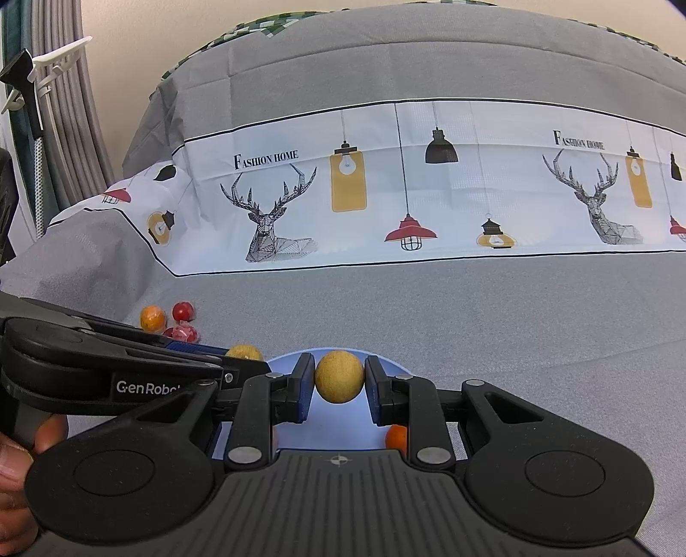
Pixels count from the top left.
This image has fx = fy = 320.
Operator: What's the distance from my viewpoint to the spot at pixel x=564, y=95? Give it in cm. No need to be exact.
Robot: 42
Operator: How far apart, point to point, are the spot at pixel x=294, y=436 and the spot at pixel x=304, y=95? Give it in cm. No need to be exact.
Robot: 55
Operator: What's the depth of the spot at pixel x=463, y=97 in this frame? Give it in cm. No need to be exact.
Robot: 47
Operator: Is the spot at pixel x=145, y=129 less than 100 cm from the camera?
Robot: Yes.
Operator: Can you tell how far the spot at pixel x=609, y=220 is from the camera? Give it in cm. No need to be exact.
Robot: 43
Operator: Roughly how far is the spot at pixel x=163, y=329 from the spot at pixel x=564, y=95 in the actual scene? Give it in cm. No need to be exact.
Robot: 81
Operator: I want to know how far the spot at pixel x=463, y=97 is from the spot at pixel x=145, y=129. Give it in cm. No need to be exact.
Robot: 73
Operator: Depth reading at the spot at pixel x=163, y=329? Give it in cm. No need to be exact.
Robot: 39
